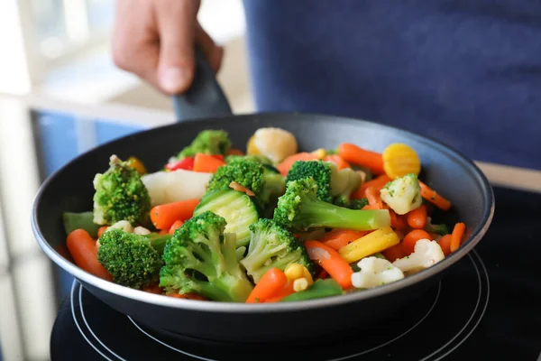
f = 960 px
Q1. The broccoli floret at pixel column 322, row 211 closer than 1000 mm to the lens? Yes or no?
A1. yes

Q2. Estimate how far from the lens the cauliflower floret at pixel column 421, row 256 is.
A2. 544 mm

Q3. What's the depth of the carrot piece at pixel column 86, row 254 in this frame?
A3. 563 mm

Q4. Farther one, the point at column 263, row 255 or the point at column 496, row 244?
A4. the point at column 496, row 244

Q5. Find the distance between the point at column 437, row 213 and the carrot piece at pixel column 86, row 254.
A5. 226 mm

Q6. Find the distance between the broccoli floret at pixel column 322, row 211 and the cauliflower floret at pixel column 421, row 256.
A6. 62 mm

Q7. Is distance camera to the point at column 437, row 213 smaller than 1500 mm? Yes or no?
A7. yes

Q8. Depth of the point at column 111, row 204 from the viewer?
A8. 592 mm

